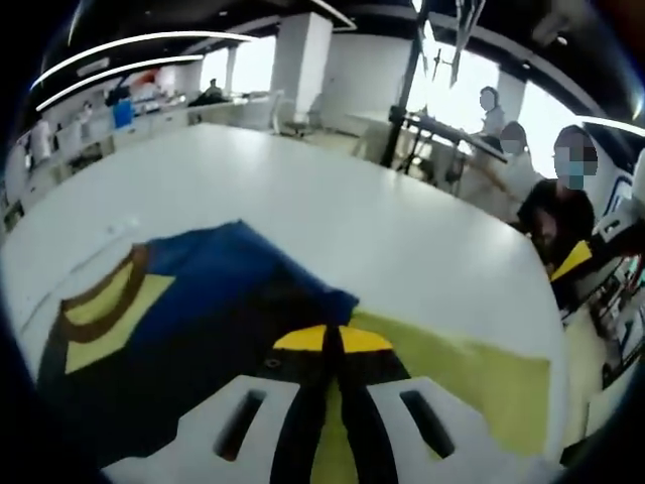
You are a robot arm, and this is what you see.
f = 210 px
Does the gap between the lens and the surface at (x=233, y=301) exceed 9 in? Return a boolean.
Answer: false
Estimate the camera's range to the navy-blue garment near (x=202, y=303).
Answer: roughly 5.1 in
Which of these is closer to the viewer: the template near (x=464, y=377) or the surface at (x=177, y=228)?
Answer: the template near (x=464, y=377)
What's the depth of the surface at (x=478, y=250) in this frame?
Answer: roughly 9.7 in
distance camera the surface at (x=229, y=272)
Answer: roughly 6.0 in
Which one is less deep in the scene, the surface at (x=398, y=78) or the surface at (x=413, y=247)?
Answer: the surface at (x=413, y=247)
